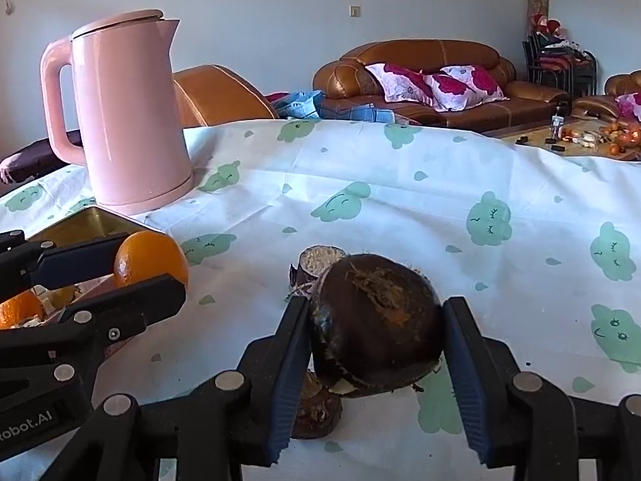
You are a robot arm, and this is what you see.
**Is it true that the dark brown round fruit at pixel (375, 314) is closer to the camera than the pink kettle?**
yes

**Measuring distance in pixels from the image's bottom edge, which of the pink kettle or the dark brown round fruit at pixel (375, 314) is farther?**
the pink kettle

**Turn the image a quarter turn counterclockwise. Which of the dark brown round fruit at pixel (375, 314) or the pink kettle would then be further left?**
the pink kettle

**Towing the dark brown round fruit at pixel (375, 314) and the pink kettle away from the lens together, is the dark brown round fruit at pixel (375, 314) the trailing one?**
yes

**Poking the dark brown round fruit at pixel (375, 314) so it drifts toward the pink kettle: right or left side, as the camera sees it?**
right

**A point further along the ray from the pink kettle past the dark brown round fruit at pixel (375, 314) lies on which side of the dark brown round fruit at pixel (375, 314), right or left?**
right

